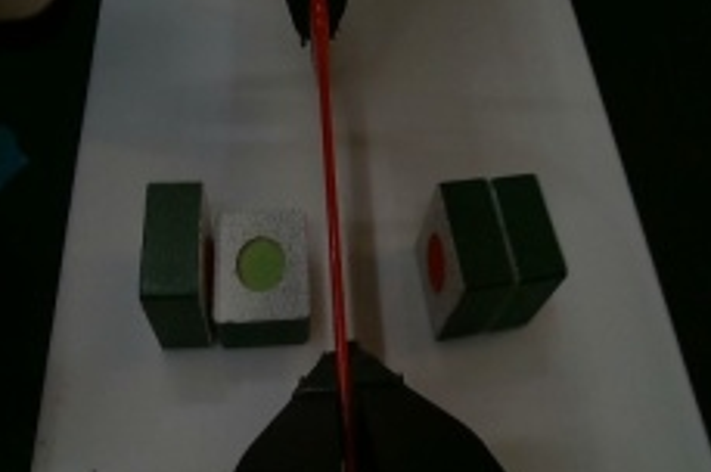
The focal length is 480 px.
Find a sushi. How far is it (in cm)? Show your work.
Pixel: (228, 265)
Edge pixels: (215, 277), (308, 277)
Span in pixels = 308 - 215 = 93 px
Physical span: about 3.1 cm
Depth = focal length * physical span / span in pixels = 480 * 3.1 / 93 = 16.0 cm
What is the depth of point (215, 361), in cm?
17.5
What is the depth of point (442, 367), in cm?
18.2
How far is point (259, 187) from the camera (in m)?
0.202
